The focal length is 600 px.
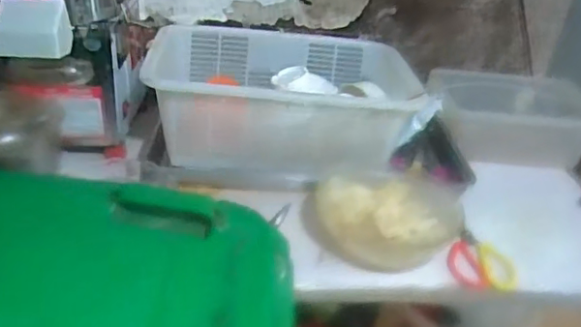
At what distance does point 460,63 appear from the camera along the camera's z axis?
4.560ft

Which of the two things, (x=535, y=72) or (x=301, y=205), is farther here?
(x=535, y=72)

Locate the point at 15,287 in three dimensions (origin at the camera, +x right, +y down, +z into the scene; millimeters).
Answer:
(-263, 119, 571)

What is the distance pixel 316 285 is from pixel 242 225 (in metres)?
0.269

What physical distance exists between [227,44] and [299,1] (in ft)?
0.601

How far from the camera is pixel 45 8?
0.925 meters

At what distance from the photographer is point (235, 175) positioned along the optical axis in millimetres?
1101

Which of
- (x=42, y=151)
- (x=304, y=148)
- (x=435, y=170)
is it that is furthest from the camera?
(x=435, y=170)

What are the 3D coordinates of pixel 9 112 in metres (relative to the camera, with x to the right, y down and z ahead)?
(-0.447, -0.081, 0.950)

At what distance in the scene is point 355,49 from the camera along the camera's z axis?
133.4 cm

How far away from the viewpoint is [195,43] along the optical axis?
128.1 centimetres

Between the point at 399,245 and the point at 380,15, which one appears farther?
the point at 380,15

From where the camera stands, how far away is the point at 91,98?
105.0 cm

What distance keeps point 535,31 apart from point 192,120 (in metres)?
0.835

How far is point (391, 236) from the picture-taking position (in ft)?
2.811

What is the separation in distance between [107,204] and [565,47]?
85.05 inches

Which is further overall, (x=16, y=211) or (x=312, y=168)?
(x=312, y=168)

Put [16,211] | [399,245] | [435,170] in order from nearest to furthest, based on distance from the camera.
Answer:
[16,211], [399,245], [435,170]

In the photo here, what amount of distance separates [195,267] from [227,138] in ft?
1.535

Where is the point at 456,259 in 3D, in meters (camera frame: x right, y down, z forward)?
(0.262, 0.152, 0.943)

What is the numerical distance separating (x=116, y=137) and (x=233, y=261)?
54.3 cm

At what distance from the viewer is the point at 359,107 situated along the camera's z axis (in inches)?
41.00

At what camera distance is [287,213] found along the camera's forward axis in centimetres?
105.3
